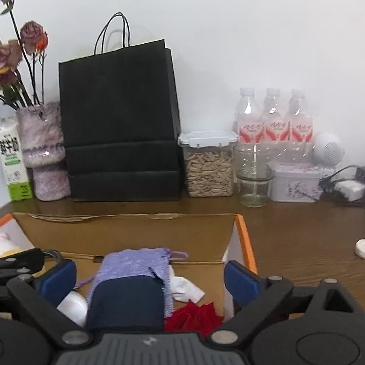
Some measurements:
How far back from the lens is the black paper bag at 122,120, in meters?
0.494 meters
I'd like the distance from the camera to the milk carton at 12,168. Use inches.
22.2 inches
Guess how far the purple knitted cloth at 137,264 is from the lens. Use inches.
10.8 inches
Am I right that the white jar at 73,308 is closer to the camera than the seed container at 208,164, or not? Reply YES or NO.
YES
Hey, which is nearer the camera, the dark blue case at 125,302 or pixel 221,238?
The dark blue case at 125,302
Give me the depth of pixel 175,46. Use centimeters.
53.8 centimeters
